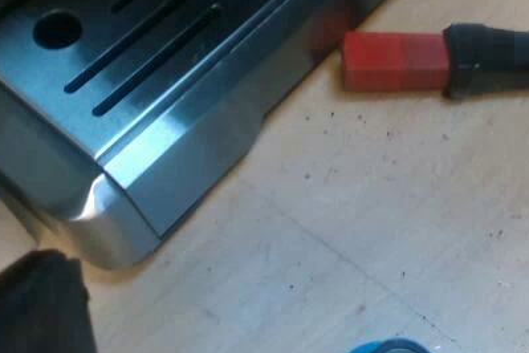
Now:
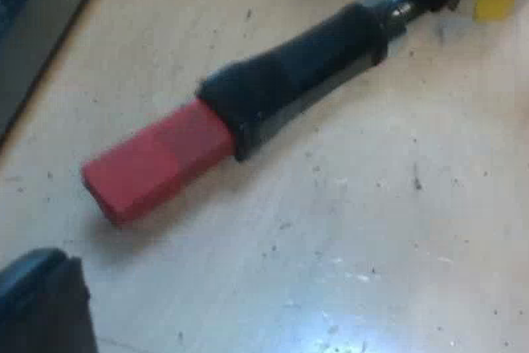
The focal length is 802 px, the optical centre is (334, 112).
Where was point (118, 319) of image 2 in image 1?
[357, 243]
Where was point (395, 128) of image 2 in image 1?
out of view
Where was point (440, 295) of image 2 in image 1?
out of view
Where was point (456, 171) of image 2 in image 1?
out of view
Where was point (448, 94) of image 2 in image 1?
out of view
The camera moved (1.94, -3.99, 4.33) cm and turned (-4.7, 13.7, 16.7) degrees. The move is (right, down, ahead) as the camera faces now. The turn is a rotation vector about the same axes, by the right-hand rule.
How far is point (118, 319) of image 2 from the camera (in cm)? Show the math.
Same point in image 1: (357, 243)
Lens distortion: small
Corrected for the turn = (357, 243) rotated by (4.7, -13.7, -16.7) degrees = (194, 194)
Parallax in y = 194 - 319 = -125 px
Pixels from centre = 194 - 112 = 82 px
Depth = (focal length × move down - pixels from centre × move ahead) / parallax = (802 × (-3.99) - 82 × 4.33) / (-125) = (-3199.98 - 355.06) / (-125) = -3555.04 / (-125) = 28.4 cm
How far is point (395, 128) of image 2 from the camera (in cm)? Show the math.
Same point in image 1: out of view, so can't triangulate
Depth by eye ≈ 33.4 cm
